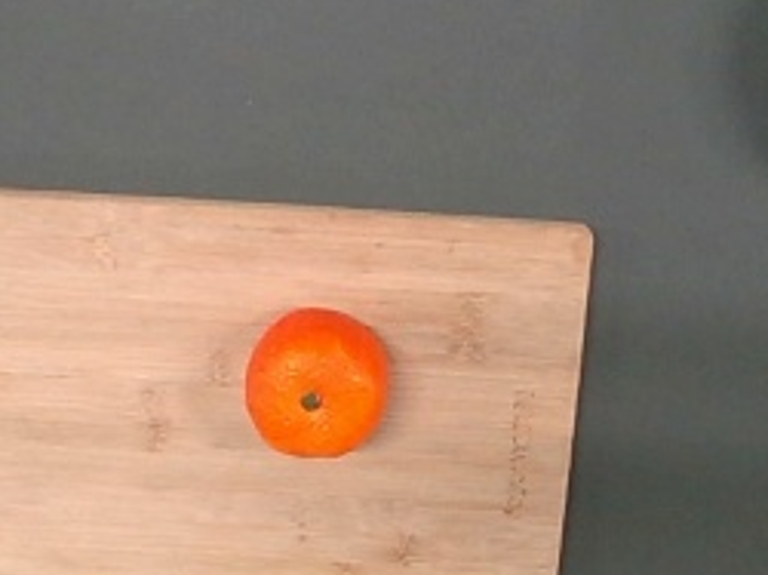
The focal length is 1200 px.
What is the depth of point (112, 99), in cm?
58.7
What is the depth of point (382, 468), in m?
0.617
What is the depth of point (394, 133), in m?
0.590
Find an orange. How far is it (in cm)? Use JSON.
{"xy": [321, 367], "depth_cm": 54.6}
